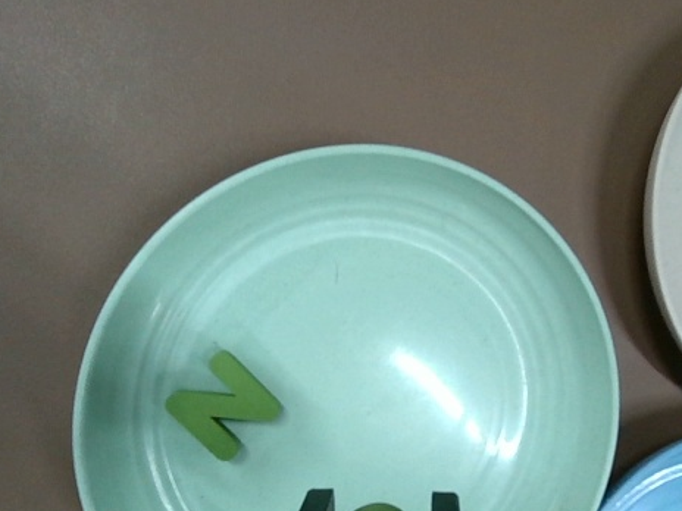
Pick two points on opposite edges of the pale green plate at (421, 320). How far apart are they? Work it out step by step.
Physical size ≈ 19.2 cm
Opposite edges: (83, 363), (615, 365)
Size in the image = √((615 - 83)² + (365 - 363)²) = 532 px
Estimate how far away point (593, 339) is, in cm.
23.2
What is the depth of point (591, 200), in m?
0.253
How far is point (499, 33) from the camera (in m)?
0.235
